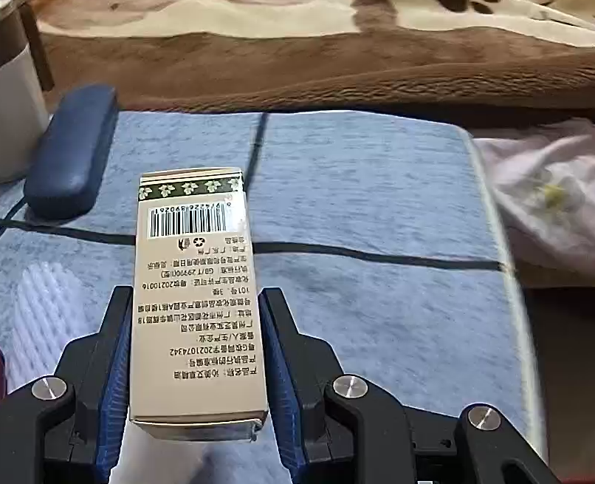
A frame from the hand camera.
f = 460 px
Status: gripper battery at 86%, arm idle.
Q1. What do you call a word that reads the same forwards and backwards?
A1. A palindrome

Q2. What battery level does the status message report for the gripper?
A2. The status message reports the gripper battery at 86%.

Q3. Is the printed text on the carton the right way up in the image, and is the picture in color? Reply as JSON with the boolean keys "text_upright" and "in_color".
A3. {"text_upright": false, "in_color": true}

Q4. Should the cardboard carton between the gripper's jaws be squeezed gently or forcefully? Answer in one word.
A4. Gently

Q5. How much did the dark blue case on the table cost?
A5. The photo doesn't show what the dark blue case cost, so I can't tell.

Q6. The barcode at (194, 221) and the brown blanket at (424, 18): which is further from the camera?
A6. the brown blanket

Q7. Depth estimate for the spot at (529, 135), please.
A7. 17 in

